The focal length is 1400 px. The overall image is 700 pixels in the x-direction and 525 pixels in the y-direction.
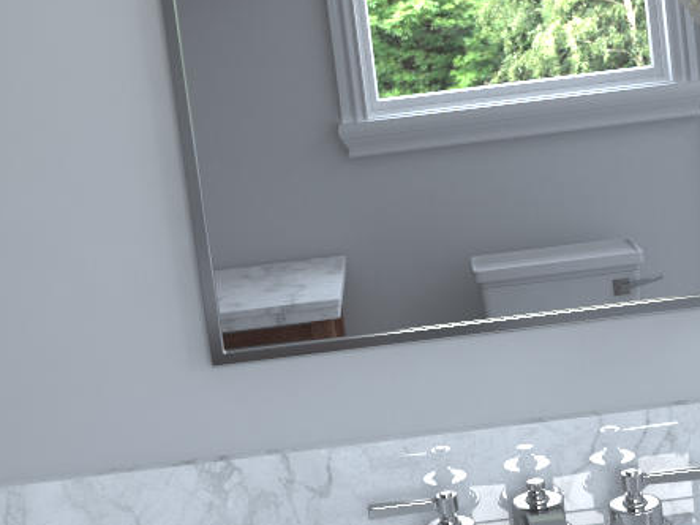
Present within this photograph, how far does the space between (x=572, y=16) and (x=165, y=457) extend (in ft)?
2.27

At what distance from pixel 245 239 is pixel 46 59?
303mm

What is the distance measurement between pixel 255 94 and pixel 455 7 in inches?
9.6

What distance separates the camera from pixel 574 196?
1566mm

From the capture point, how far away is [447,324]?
5.24ft

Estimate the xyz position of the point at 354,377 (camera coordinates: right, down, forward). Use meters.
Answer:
(0.01, 0.13, 1.64)

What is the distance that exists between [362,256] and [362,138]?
5.3 inches

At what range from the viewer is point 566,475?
164 cm

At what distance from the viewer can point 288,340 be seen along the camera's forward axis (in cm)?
161

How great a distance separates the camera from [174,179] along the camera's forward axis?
1599 millimetres

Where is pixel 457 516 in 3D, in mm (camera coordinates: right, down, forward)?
(119, 277, 1570)

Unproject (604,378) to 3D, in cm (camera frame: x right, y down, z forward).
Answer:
(29, 13, 163)

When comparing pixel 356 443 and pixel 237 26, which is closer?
pixel 237 26

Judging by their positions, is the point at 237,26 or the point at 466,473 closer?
the point at 237,26

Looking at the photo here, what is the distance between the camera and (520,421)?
5.38 feet

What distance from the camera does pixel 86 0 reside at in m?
1.56

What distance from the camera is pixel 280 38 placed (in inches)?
60.6

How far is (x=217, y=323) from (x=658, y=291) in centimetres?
50

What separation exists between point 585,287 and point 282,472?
408mm

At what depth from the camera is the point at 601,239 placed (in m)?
1.57
